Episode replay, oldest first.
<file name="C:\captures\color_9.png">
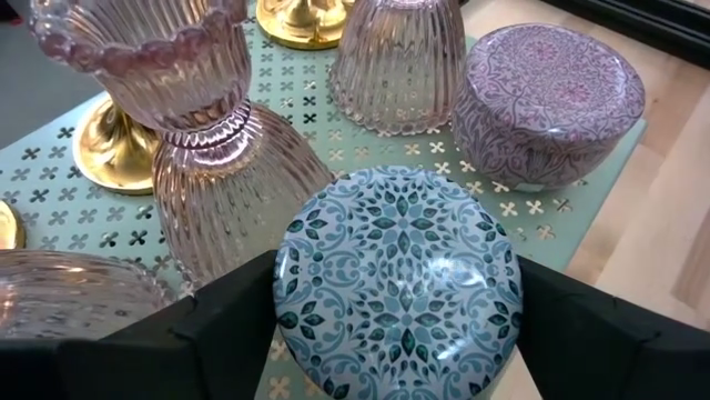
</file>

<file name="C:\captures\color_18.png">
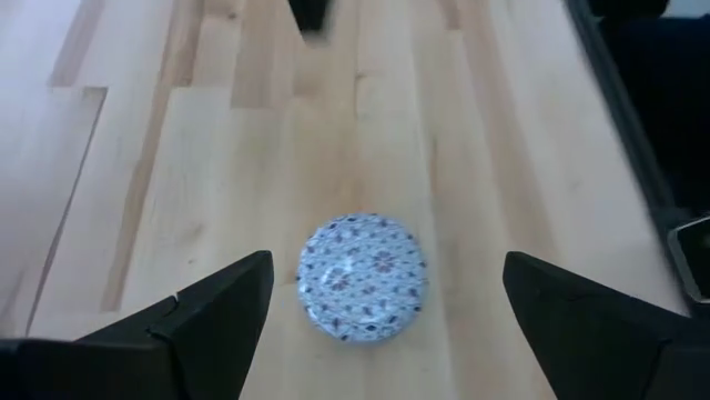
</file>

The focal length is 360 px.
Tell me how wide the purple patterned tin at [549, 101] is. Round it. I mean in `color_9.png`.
2 in.
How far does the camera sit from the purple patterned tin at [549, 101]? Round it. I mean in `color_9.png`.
5 in.
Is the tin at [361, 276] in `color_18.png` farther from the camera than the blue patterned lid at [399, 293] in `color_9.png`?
Yes.
